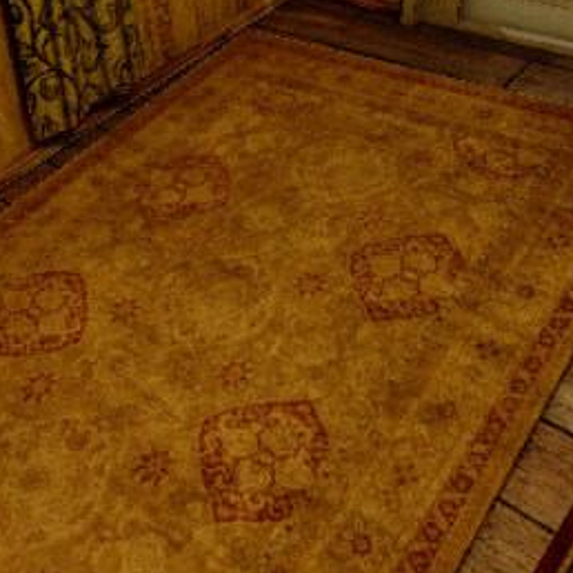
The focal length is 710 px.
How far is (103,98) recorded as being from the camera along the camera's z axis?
2442 mm

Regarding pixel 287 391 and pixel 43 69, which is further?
pixel 43 69

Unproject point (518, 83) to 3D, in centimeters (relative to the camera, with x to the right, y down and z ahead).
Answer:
(79, -72, 267)

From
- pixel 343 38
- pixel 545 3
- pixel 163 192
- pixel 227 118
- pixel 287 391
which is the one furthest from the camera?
pixel 343 38

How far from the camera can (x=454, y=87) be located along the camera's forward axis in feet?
8.65

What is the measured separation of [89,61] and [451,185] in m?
1.24

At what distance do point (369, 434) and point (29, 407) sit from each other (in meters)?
0.82

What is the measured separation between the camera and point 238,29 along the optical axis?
3054mm

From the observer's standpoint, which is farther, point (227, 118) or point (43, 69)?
point (227, 118)

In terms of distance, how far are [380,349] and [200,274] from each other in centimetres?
54

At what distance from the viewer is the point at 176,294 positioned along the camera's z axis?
1.96 m

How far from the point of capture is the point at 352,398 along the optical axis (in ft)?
5.63

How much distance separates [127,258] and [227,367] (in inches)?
20.2

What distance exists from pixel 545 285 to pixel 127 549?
4.05 feet

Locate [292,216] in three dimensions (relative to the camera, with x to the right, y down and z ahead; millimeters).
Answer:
(1, -213, 2173)

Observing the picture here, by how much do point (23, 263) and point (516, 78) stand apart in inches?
72.5

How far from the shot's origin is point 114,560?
143 cm

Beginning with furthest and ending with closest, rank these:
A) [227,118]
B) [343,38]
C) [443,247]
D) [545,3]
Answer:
[343,38] > [545,3] > [227,118] > [443,247]

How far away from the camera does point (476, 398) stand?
1.72 m

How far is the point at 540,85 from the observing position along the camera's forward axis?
104 inches

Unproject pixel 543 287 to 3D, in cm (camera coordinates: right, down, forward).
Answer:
(63, 0, 196)

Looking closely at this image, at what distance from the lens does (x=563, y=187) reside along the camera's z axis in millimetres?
2235

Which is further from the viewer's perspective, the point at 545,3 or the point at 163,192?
the point at 545,3
